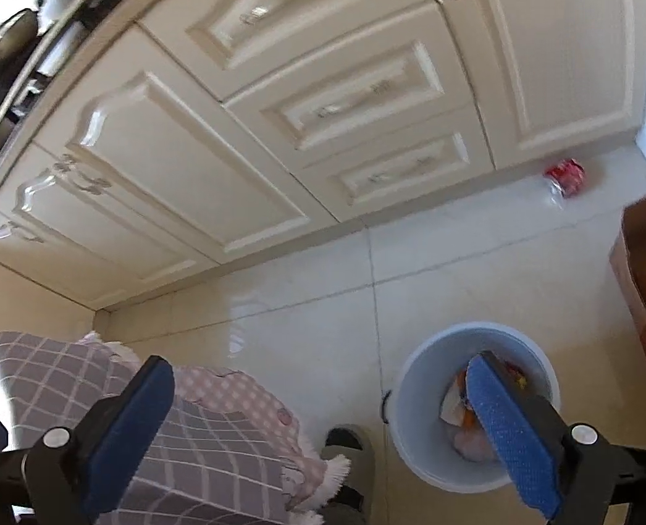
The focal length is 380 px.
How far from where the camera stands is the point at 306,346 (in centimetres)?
96.6

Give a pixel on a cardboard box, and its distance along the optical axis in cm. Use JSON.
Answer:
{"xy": [645, 254], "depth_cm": 53.4}

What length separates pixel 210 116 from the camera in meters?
0.641

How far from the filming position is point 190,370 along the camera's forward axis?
1.718 ft

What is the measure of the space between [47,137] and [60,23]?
248 mm

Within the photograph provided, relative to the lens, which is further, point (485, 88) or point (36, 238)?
point (36, 238)

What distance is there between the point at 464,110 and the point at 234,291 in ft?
2.777

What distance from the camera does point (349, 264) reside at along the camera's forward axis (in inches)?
39.35

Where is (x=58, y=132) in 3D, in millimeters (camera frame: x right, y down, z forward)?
(-550, -266, 620)

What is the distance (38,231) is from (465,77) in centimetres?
119.7

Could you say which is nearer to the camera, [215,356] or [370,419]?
[370,419]

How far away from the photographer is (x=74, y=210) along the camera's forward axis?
33.86 inches

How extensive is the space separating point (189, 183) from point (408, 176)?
19.06 inches

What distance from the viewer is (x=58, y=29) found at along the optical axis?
52.9 cm

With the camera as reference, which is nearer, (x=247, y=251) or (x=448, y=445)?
(x=448, y=445)

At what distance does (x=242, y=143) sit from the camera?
71.0 cm

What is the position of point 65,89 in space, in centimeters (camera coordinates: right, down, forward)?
(-47.6, -31.5, 53.2)

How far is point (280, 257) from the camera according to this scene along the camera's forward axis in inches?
44.45

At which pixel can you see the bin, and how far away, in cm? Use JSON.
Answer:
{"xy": [416, 401], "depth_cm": 58.1}
